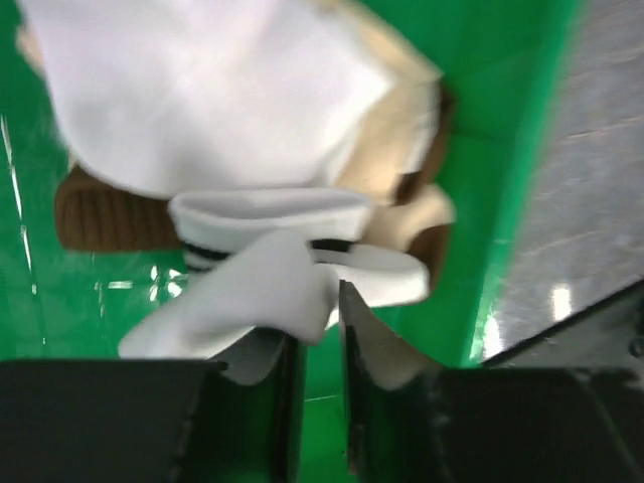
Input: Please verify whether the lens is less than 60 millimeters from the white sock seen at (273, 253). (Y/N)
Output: N.
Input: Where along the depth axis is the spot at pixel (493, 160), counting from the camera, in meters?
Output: 0.167 meters.
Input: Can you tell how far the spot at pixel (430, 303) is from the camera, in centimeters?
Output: 21.2 centimeters.
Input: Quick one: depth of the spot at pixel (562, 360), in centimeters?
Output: 31.8 centimeters.
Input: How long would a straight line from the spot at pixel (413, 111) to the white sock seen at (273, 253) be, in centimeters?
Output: 9.8 centimeters.
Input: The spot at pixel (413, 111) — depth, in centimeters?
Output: 17.5 centimeters.
